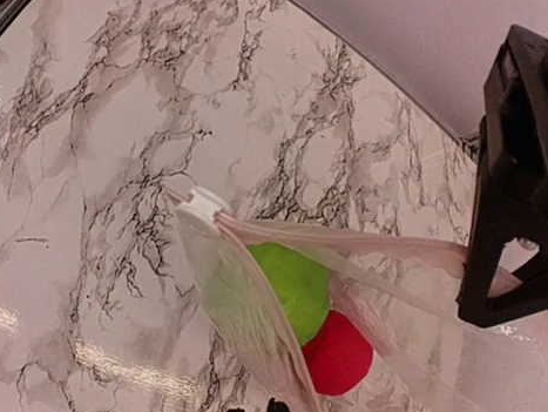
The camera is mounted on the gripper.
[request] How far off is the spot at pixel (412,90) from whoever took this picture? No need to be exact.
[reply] Close to 27 inches.
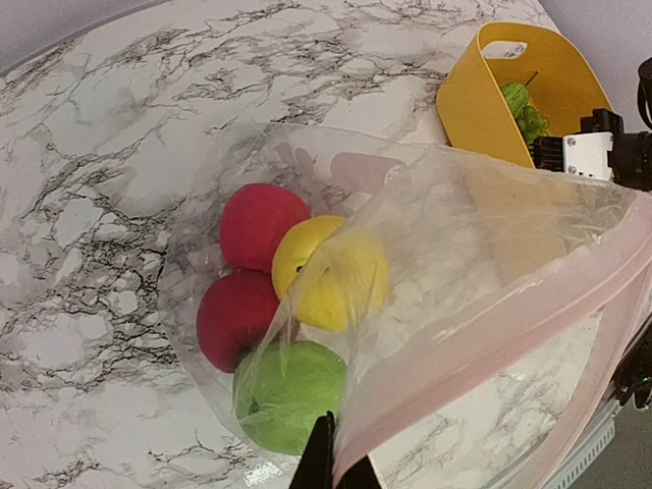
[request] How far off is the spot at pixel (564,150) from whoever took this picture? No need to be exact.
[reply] Close to 10 inches.
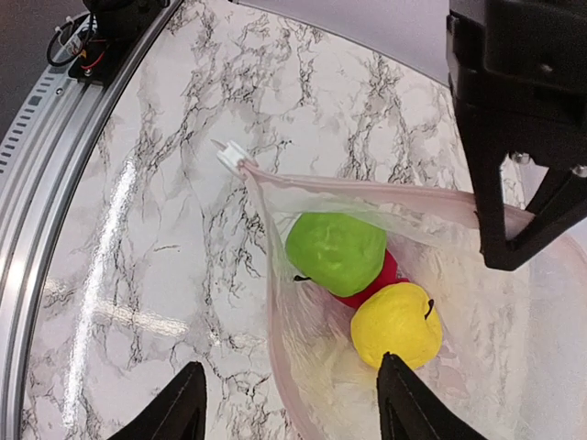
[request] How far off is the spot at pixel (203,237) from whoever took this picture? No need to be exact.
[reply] Close to 13 inches.
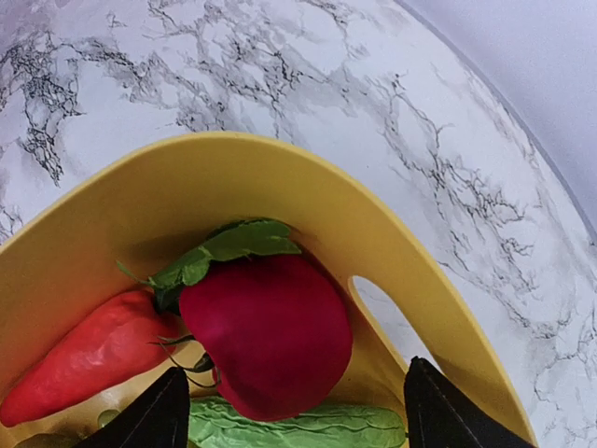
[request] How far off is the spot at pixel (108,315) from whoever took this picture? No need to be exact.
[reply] Close to 5 inches.
